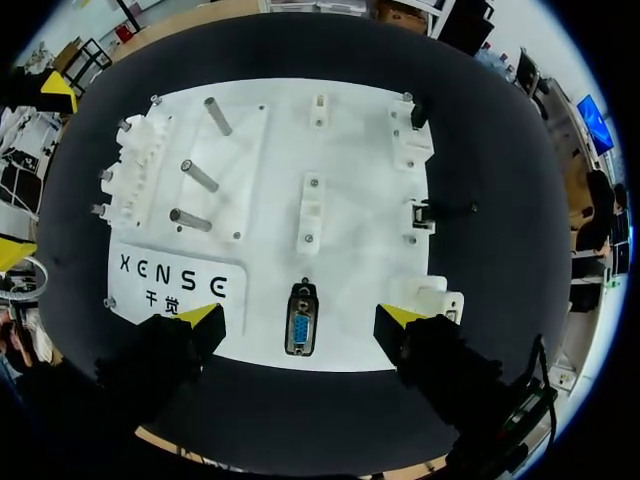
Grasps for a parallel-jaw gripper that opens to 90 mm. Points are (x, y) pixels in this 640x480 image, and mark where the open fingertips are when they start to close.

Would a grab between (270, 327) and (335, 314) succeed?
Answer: Yes

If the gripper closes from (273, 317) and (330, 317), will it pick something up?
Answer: Yes

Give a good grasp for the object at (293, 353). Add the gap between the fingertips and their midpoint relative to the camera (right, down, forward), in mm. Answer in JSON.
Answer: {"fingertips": [[271, 311], [331, 318]], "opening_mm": 38, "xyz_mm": [-4, 52, 127]}

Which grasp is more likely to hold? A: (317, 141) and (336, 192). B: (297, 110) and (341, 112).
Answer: B

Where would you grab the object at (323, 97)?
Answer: [[297, 111], [341, 114]]

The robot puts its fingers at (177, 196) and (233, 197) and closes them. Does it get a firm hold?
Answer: Yes

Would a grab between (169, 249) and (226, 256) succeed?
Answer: No

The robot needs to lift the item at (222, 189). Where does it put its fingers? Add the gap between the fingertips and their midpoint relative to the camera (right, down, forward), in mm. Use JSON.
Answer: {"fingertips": [[164, 189], [263, 206]], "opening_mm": 85, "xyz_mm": [-70, -26, 134]}

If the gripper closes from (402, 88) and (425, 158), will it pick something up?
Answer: Yes

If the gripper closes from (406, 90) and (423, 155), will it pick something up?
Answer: Yes

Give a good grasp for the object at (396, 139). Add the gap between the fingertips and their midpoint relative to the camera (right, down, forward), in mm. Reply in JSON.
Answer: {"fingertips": [[377, 93], [444, 153]], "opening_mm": 75, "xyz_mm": [83, -91, 139]}

